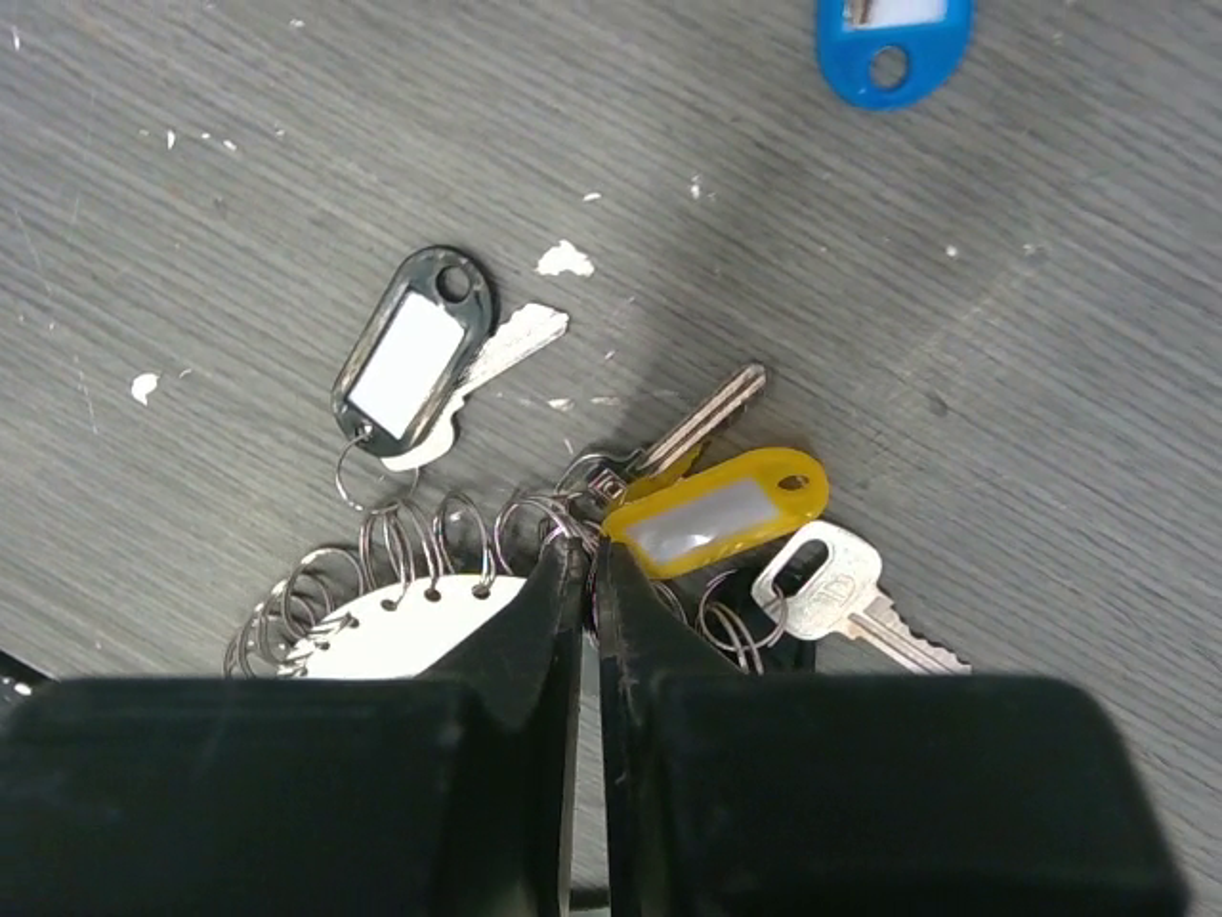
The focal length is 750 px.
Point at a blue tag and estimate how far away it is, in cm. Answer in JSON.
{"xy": [892, 42], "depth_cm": 11.4}
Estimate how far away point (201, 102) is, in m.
0.142
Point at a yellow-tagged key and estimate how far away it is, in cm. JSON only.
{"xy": [716, 512], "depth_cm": 13.9}
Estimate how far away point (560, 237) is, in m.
0.138
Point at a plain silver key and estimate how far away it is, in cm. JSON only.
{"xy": [841, 589], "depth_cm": 15.1}
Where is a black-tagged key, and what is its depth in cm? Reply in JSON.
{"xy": [411, 363], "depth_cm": 15.4}
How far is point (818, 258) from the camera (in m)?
0.131
